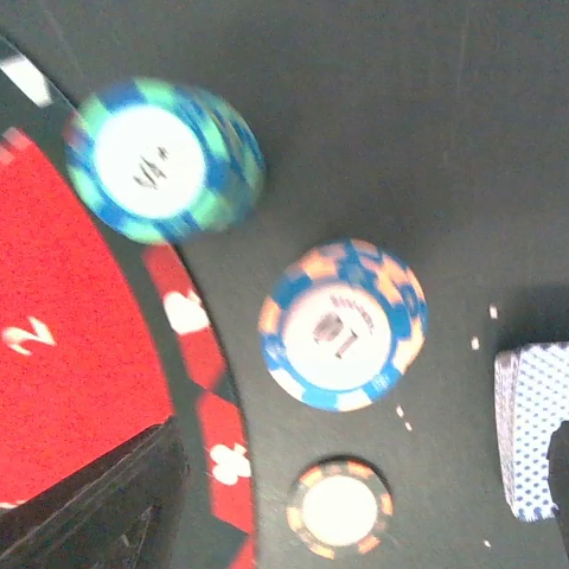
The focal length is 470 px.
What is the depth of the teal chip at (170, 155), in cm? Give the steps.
Actual span ≈ 5.1 cm
Endpoints: (71, 177), (254, 137)
Span in pixels = √((254 − 71)² + (177 − 137)²) = 187 px
Distance = focal length × actual span ÷ span in pixels = 470 × 5.1 ÷ 187 = 12.8 cm
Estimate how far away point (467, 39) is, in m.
0.164
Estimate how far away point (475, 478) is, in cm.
18.3
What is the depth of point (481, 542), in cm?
18.6
